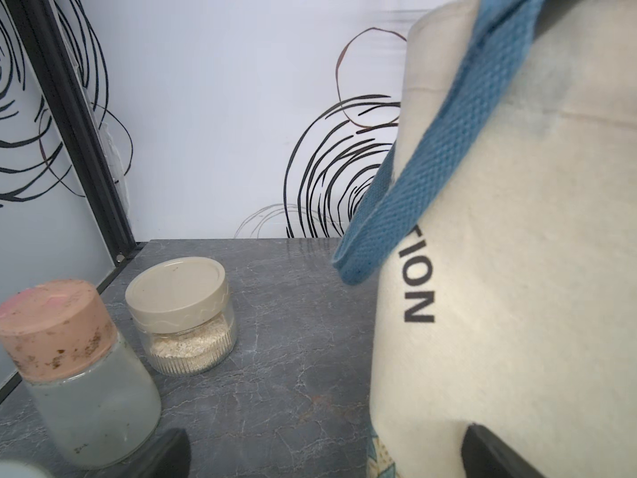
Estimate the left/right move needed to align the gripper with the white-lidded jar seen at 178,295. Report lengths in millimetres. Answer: Left: 120 mm.
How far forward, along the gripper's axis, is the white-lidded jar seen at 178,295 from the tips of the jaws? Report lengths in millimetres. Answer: 147 mm.
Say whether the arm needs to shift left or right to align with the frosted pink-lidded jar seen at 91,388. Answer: Left.
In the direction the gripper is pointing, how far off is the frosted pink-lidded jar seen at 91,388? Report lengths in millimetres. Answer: 68 mm.
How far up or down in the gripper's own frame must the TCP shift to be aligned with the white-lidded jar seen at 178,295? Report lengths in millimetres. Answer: Down: 38 mm.
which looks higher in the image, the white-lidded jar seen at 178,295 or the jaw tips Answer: The white-lidded jar seen at 178,295.
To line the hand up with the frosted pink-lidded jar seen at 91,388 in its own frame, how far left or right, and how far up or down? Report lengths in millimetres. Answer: Left: 140 mm, then down: 51 mm.
